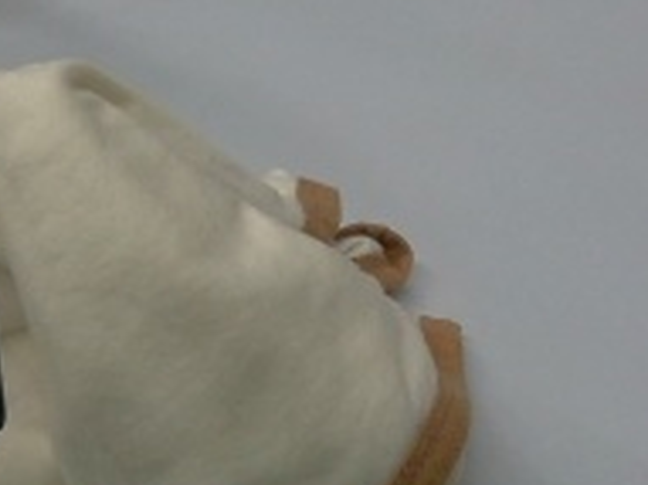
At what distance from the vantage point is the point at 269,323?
0.427 feet

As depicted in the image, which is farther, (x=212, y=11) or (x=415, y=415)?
(x=212, y=11)

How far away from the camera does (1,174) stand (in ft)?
0.381

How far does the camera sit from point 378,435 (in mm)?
140

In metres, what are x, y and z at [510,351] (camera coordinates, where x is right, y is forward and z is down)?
(0.053, 0.213, 0.031)

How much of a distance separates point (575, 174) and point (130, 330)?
7.51 inches

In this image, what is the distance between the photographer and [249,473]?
0.432 ft

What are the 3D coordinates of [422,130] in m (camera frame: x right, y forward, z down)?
(0.037, 0.281, -0.042)

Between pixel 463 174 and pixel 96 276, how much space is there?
0.562 ft

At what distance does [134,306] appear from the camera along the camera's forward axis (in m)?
0.121

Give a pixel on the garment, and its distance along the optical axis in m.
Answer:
[150,340], 0.122 m

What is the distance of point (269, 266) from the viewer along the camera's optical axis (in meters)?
0.131

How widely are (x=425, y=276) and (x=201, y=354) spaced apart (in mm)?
119

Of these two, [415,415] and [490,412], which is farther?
[490,412]

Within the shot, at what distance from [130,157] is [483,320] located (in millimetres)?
131

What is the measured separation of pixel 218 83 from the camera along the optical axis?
0.304 m

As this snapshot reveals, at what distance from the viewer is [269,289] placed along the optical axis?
13.0cm

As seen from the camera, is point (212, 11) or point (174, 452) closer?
point (174, 452)
